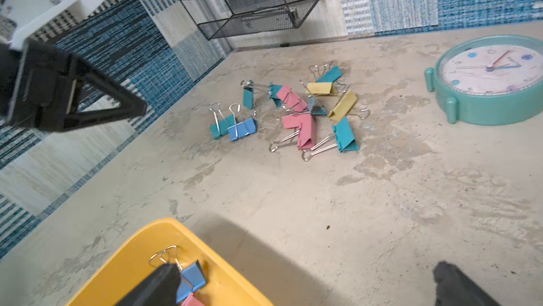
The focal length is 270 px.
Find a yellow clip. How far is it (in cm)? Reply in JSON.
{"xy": [349, 98], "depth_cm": 43.3}
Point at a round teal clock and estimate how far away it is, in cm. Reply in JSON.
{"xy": [493, 78], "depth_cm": 31.6}
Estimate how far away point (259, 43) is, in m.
0.815
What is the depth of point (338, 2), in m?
0.610
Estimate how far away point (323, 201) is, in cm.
32.5
